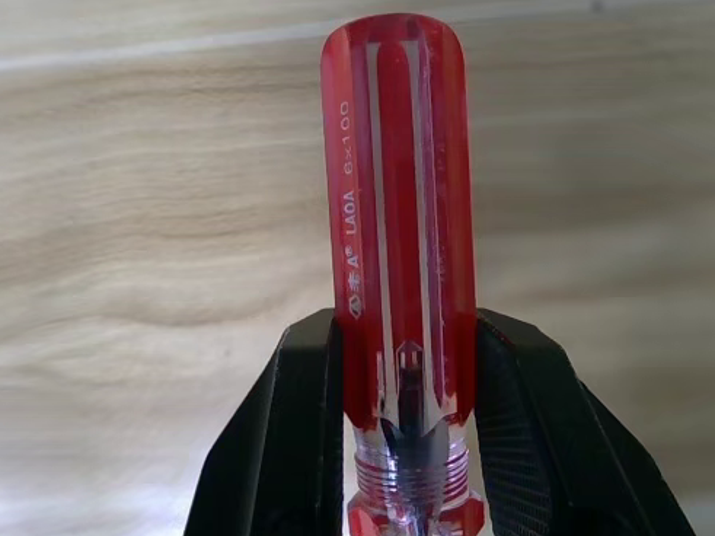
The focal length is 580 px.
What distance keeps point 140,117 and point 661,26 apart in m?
0.14

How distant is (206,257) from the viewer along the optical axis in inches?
5.84

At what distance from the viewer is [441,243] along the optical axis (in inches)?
3.39

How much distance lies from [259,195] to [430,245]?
0.242 ft

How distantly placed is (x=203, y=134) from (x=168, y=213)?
22mm

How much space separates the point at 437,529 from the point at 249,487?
4.5cm

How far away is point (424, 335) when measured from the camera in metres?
0.09

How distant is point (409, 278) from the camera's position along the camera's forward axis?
0.09 m

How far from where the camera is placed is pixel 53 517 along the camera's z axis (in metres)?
0.15

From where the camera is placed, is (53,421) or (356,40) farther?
(53,421)

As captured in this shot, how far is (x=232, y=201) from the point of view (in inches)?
5.84

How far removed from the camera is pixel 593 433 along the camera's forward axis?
65mm

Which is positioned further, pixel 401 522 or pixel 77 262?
pixel 77 262

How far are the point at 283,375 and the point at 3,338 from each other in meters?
0.11

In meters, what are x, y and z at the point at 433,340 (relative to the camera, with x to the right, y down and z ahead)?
(0.012, 0.011, 0.088)

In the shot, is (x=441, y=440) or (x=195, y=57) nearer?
(x=441, y=440)

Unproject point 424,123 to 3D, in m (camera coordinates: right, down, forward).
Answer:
(0.010, -0.021, 0.084)

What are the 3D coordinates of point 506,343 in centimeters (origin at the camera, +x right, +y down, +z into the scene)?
(2.1, 1.1, 8.2)

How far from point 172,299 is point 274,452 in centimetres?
9.4

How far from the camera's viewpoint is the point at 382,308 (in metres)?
0.09

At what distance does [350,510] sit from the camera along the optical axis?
0.10m
